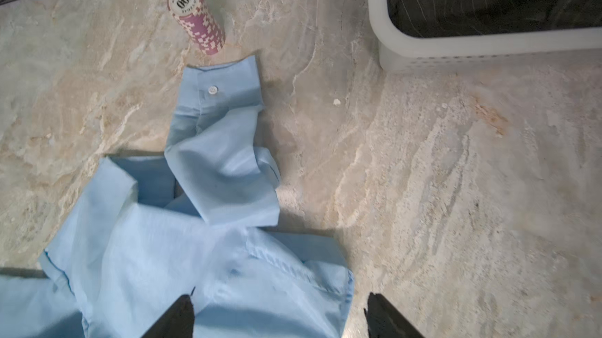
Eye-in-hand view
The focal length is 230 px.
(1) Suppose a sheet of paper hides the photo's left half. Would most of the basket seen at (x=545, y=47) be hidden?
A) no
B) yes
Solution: A
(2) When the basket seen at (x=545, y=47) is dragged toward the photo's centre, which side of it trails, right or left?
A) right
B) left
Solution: A
